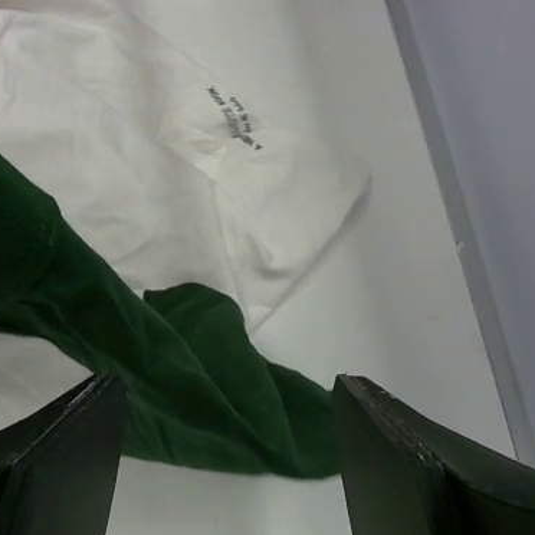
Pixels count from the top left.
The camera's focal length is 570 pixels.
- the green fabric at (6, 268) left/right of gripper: left
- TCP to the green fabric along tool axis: 14mm
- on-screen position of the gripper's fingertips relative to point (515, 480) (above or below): above
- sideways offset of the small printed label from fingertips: right by 6mm
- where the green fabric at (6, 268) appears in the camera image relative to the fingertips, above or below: above
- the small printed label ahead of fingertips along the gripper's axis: 341mm
